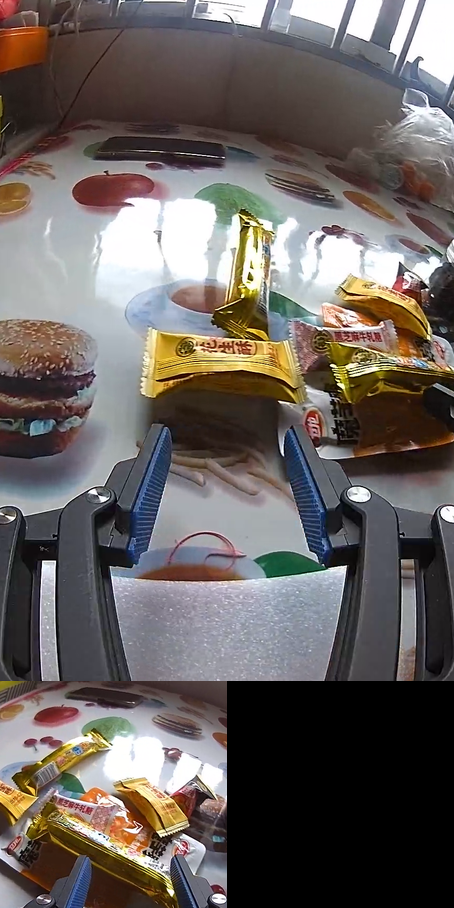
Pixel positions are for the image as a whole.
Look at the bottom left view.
**Please estimate how far the long gold foil wrapper @ 110,850 lies from the glossy fruit-print table @ 146,747.
A: 10.0 cm B: 18.4 cm C: 5.4 cm**
B

**Please estimate how far the surface at 136,848 lies from the surface at 1,793.
A: 13.6 cm B: 27.2 cm**
A

**Please estimate how far the surface at 84,813 lies from the surface at 73,785.
A: 6.5 cm B: 14.1 cm**
A

**Please estimate how far the surface at 191,830 lies from the surface at 33,878.
A: 7.0 cm B: 3.5 cm C: 14.3 cm D: 28.9 cm**
C

**the depth at the long gold foil wrapper @ 110,850?
A: 12.9 cm B: 8.9 cm C: 6.1 cm D: 4.2 cm**
A

**Is the surface at 1,793 nearer the camera than the glossy fruit-print table @ 146,747 is?
A: No B: Yes**
B

